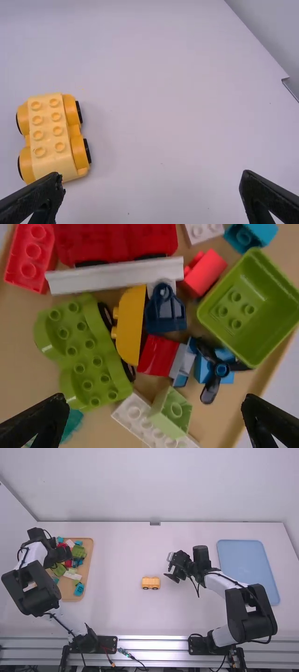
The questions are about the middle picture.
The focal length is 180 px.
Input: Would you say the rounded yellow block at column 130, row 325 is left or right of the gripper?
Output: Left
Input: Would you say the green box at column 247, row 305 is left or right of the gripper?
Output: Right
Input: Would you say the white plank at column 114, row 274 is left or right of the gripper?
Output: Left
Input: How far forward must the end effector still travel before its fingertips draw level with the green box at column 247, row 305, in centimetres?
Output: 8.2 centimetres
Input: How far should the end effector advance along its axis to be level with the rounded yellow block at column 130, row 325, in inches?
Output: 2.5 inches
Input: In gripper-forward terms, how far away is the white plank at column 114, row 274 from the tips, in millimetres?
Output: 70 millimetres
